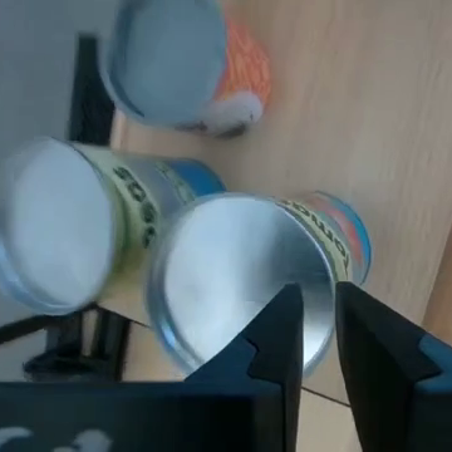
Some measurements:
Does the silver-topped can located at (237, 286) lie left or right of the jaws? left
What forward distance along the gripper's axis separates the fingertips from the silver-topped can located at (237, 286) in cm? 2.0 centimeters
